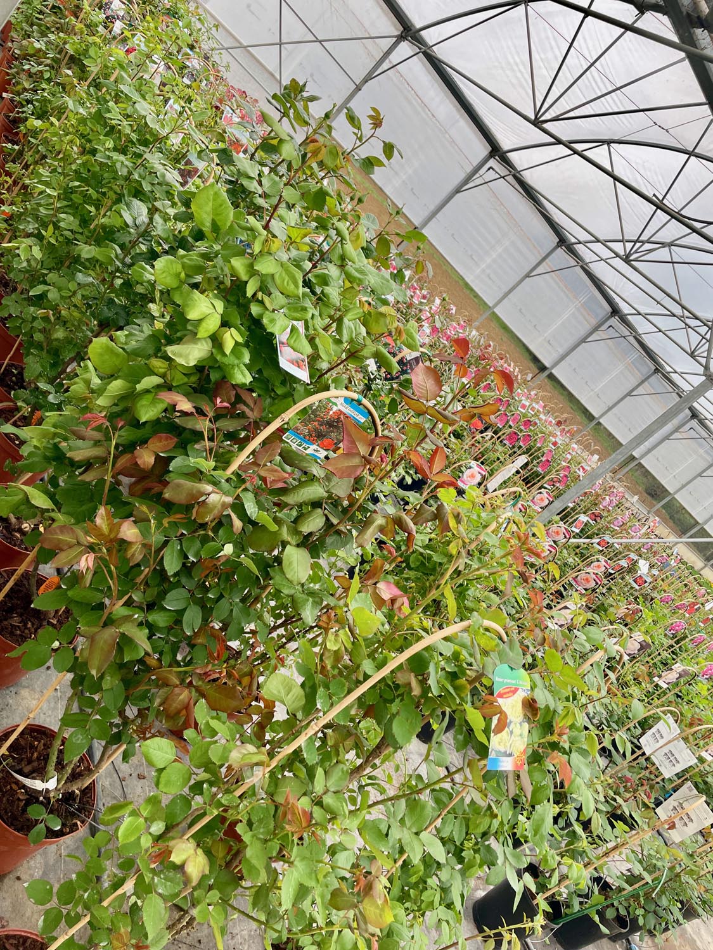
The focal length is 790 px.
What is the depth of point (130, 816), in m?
0.965
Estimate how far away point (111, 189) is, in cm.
139.9
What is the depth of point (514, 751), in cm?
105.3
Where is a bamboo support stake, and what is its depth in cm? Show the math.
Position in the image: (629, 843)
Edges: (544, 895), (701, 800)
Size in the image = √((701 - 544)² + (895 - 800)²) = 184 px
Real size ≈ 34.0 cm
Distance from the camera = focal length · real size / size in the image = 790 · 34.0 / 184 = 146.0 cm
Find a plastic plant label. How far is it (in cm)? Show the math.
Position in the image: (509, 720)
Edges: (507, 771), (511, 666)
Size in the image = √((511 - 507)² + (771 - 666)²) = 105 px
Real size ≈ 14.1 cm
Distance from the camera = focal length · real size / size in the image = 790 · 14.1 / 105 = 106.1 cm
